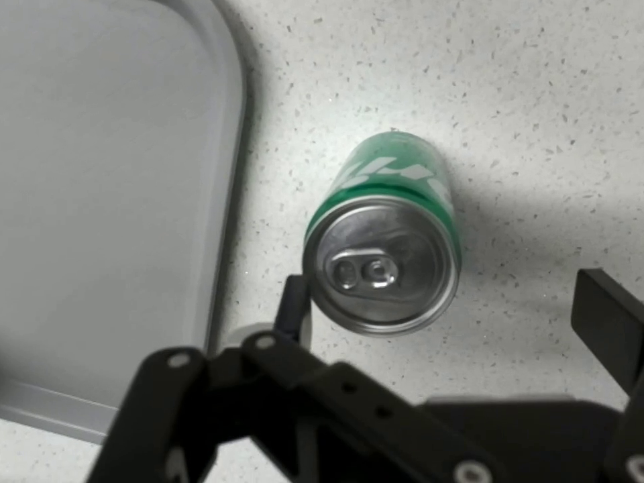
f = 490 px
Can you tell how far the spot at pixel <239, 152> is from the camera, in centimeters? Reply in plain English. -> The camera sees the spot at pixel <239, 152> at a depth of 26.9 centimeters.
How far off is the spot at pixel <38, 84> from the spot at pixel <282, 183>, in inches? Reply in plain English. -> The 3D distance between the spot at pixel <282, 183> and the spot at pixel <38, 84> comes to 5.5 inches.
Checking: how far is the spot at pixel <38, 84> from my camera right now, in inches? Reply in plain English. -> The camera sees the spot at pixel <38, 84> at a depth of 10.6 inches.
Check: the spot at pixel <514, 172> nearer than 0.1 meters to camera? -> No.
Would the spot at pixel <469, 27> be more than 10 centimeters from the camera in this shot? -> Yes.
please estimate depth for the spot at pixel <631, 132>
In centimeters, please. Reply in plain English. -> Looking through the camera, the spot at pixel <631, 132> is about 23.2 centimeters away.
